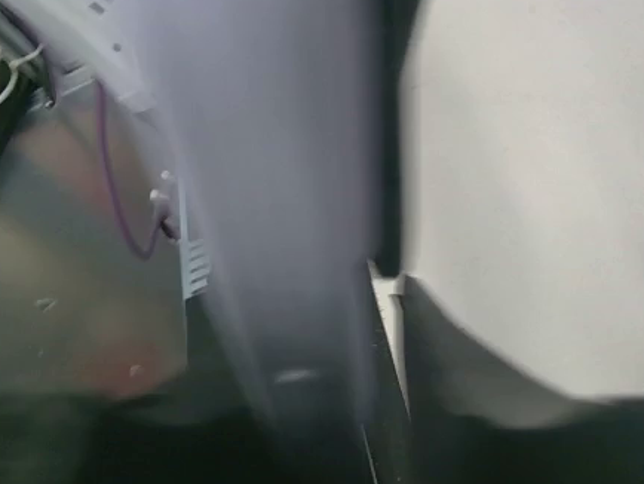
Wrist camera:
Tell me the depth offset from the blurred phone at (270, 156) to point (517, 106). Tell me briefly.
424 mm, approximately.
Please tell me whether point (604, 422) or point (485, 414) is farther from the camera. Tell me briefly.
It's point (485, 414).
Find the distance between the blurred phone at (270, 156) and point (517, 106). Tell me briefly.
My estimate is 470 mm.
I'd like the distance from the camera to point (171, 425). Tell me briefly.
It's about 43 mm away.
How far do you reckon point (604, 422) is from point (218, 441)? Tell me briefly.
approx 36 mm
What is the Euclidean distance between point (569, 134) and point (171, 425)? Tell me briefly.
The distance is about 470 mm.
